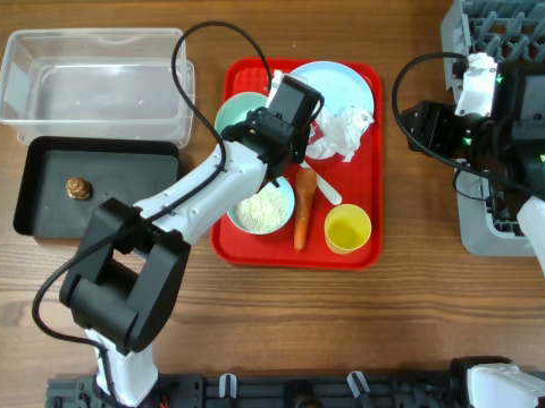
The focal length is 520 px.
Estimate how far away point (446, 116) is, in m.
0.647
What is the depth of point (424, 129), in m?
0.667
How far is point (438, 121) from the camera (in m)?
0.646
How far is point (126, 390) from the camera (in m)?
0.627
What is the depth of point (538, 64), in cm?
56.4
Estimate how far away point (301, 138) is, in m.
0.798
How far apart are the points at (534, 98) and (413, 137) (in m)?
0.172
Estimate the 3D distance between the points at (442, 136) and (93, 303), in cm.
45.3
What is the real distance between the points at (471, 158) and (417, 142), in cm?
7.8
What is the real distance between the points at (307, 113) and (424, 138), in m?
0.157
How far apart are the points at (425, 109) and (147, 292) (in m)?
0.412
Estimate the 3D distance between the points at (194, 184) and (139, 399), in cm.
31.4
